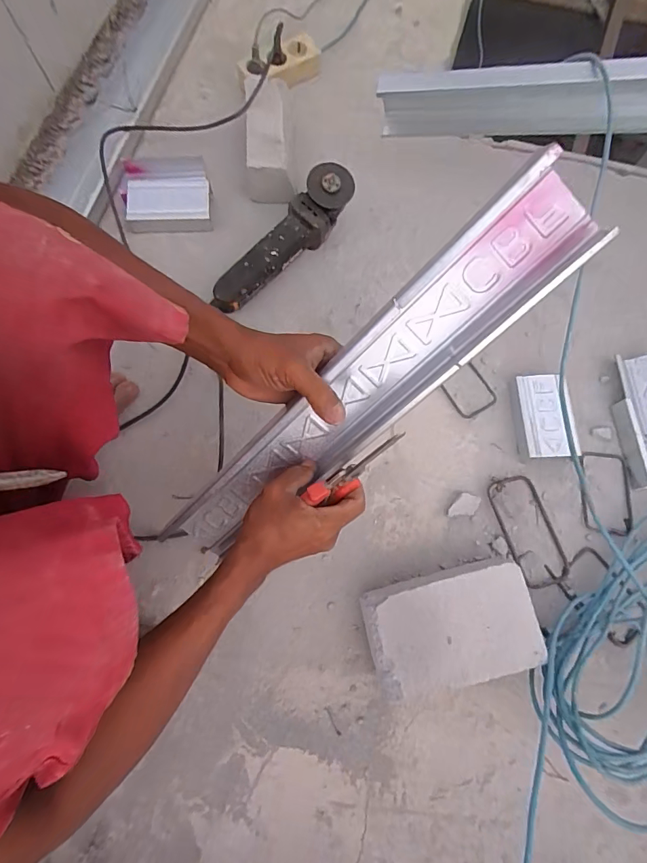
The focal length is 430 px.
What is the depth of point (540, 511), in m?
0.599
